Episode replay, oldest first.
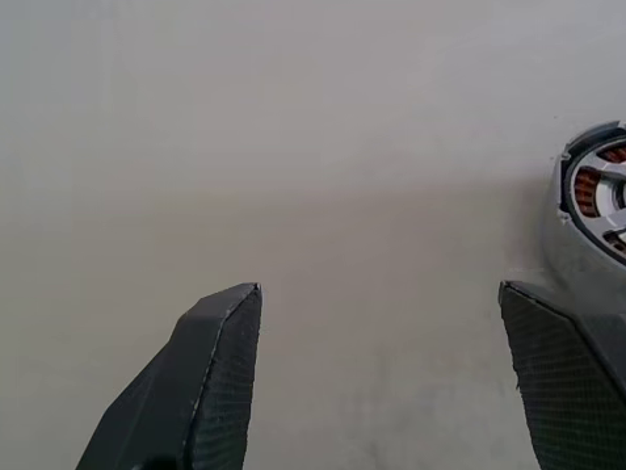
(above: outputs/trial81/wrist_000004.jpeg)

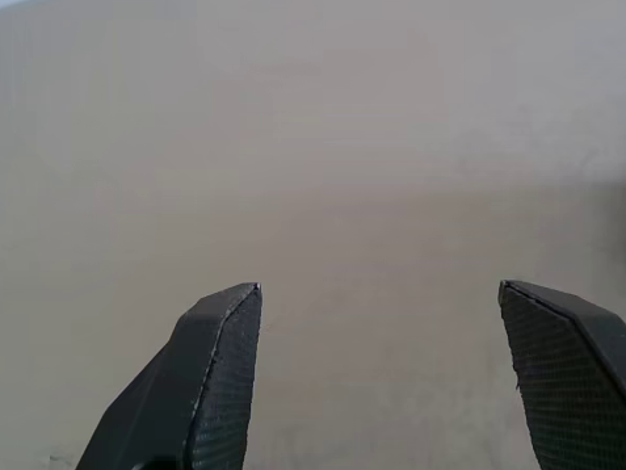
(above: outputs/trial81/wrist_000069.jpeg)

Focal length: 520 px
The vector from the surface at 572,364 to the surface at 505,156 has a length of 18 cm.
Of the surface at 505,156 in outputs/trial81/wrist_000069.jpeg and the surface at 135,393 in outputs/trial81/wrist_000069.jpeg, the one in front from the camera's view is the surface at 135,393 in outputs/trial81/wrist_000069.jpeg.
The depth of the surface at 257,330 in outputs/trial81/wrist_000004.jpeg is 10 cm.
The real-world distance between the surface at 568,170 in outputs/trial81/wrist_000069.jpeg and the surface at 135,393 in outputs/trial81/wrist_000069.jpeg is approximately 21 cm.
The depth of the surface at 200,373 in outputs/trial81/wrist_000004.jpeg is 7 cm.
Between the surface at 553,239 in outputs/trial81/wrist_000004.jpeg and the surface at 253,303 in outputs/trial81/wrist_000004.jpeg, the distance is 14 cm.
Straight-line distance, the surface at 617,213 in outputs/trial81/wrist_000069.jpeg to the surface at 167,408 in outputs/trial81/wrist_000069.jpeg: 20 cm.
